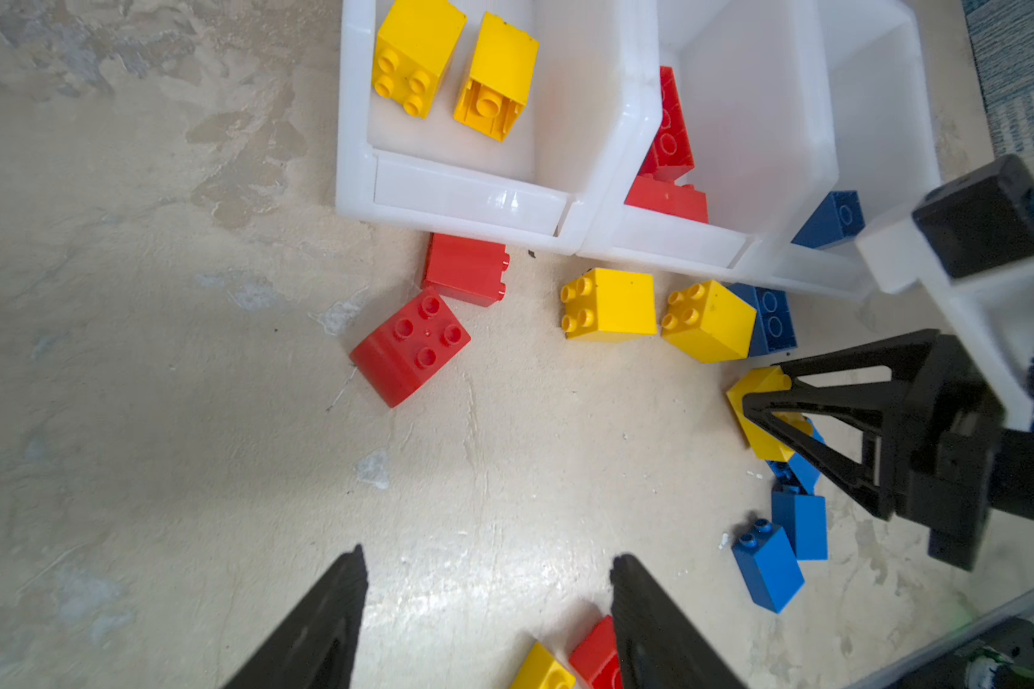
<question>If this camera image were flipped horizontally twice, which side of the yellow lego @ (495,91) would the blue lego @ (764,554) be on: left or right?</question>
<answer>right</answer>
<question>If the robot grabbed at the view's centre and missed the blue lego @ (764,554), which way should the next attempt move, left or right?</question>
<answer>right</answer>
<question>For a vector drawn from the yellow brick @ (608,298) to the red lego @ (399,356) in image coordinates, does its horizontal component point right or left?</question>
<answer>left</answer>
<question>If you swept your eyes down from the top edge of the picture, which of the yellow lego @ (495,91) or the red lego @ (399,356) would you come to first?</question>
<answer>the yellow lego</answer>
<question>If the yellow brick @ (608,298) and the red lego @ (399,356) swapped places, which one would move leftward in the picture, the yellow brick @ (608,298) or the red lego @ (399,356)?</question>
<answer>the yellow brick</answer>
